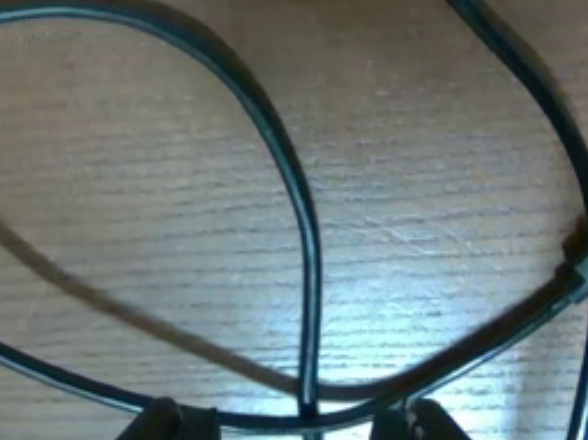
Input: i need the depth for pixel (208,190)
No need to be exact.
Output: About 7 in
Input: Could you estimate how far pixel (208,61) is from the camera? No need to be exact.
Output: About 7 in
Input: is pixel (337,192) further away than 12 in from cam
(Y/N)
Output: N
